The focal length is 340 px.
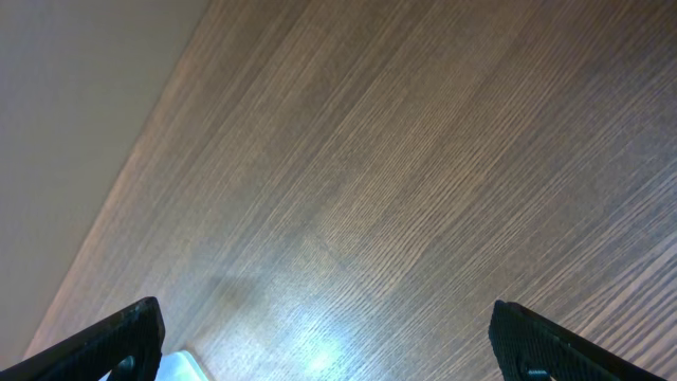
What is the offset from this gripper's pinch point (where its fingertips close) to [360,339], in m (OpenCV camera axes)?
(0.023, 0.105, 0.224)

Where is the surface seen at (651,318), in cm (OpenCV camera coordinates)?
(21.8, 8.9, 23.5)

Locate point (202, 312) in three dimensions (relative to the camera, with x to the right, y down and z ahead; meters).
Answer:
(-0.156, 0.145, 0.400)

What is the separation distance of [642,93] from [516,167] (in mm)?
96

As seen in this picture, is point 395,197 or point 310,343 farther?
point 310,343

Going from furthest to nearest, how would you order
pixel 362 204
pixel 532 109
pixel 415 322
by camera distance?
pixel 362 204 > pixel 415 322 > pixel 532 109

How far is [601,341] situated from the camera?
24.5 cm

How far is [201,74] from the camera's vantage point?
0.427m

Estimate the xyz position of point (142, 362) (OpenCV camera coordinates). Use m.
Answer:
(-0.048, 0.043, 0.084)

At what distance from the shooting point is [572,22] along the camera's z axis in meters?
0.266

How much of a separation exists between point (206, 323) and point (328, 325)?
15.8 cm

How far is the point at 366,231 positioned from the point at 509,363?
23.7cm

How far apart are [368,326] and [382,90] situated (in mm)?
221

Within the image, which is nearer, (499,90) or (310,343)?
(499,90)

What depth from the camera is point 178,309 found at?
41.6 centimetres

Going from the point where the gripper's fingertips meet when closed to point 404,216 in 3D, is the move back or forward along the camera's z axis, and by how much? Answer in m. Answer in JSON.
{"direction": "forward", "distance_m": 0.215}

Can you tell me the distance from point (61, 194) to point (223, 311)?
280 millimetres

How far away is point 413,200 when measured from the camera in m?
0.308

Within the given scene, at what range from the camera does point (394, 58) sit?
1.064 ft

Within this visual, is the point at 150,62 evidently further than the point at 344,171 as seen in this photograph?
Yes

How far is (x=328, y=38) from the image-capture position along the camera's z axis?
0.355 metres

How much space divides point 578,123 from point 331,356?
292mm

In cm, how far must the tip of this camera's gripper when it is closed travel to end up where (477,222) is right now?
22.3

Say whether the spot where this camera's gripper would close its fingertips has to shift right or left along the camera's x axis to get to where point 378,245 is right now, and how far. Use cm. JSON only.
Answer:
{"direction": "right", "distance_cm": 4.0}

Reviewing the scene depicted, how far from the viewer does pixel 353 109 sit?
0.338 metres

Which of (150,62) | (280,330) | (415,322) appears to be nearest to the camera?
(415,322)

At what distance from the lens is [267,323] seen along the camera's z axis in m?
0.362
